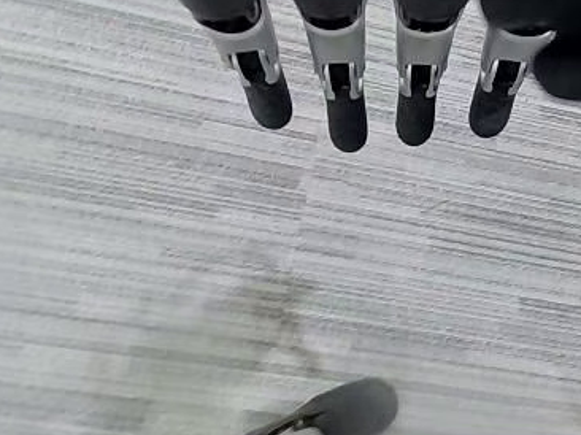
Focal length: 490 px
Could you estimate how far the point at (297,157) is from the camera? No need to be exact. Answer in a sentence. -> The z-distance from the camera to the point at (297,157) is 590 millimetres.
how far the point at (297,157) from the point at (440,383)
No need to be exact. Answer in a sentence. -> The 3D distance between the point at (297,157) and the point at (440,383) comes to 300 millimetres.
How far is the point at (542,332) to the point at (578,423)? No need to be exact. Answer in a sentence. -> The distance separating the point at (542,332) and the point at (578,423) is roughly 102 millimetres.
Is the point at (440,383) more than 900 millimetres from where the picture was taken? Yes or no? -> No
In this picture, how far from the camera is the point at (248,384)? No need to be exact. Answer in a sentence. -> The point at (248,384) is at a depth of 525 millimetres.
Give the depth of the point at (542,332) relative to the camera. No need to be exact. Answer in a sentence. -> The camera depth at the point at (542,332) is 539 millimetres.
